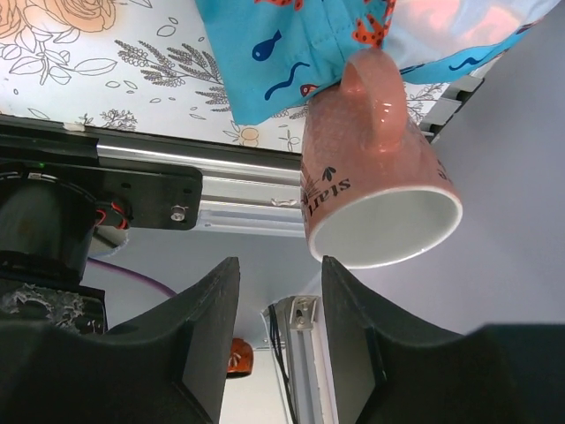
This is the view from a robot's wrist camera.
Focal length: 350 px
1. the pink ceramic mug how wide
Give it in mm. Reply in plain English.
A grasp on the pink ceramic mug requires a jaw opening of about 59 mm.
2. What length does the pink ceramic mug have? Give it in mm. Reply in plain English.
At full length, the pink ceramic mug measures close to 94 mm.
